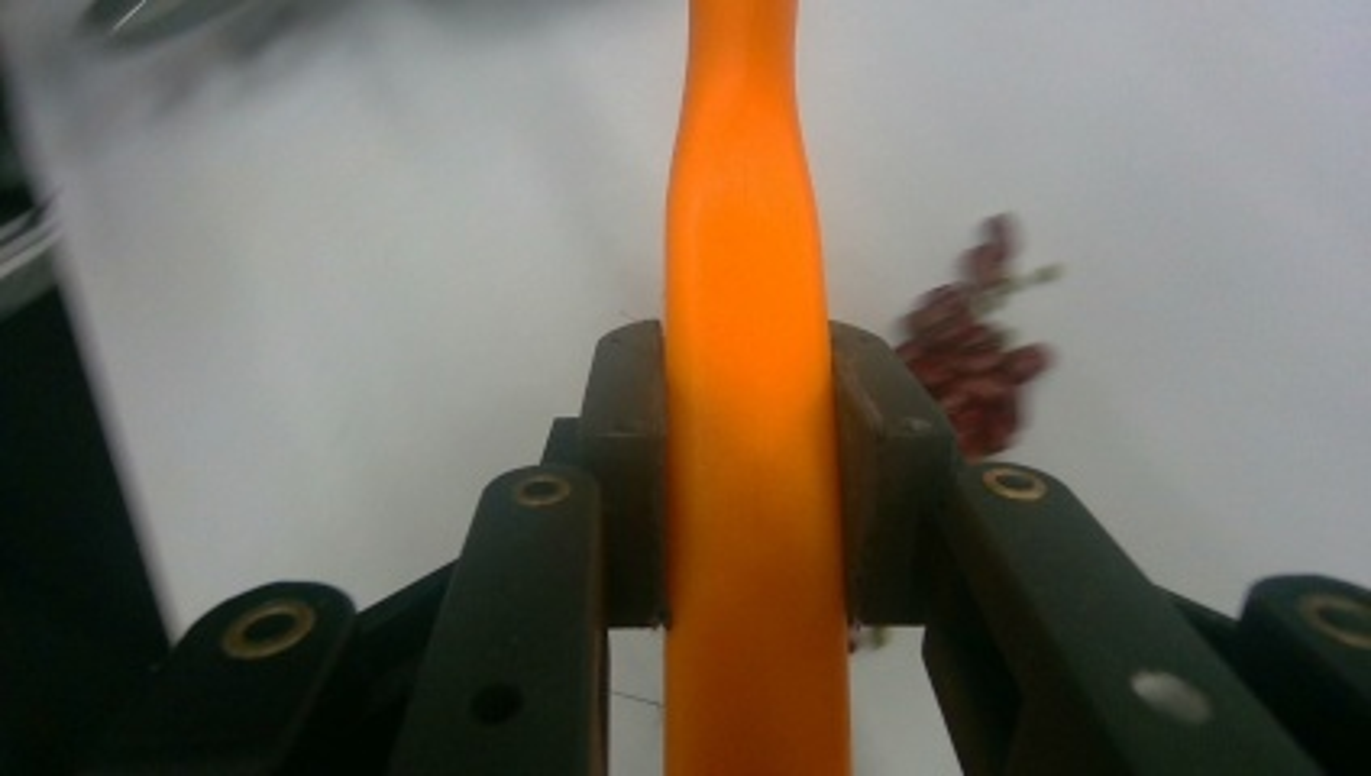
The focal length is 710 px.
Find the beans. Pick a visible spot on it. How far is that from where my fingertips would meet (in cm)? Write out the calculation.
Where the fingertips would meet: pixel (740, 428), depth ≈ 11.2 cm
Beans: pixel (971, 366), depth ≈ 19.0 cm
Forward = object depth - fingertip depth = 19.0 - 11.2 = 7.8 cm
Right of the fingertips ≈ 6.9 cm
Down from the fingertips ≈ -1.2 cm
Distance = sqrt(forward^2 + right^2 + down^2) = sqrt(7.8^2 + 6.9^2 + (-1.2)^2) = 10.5 cm
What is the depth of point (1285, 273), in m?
0.187
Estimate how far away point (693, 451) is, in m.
0.083
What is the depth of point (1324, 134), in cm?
19.6
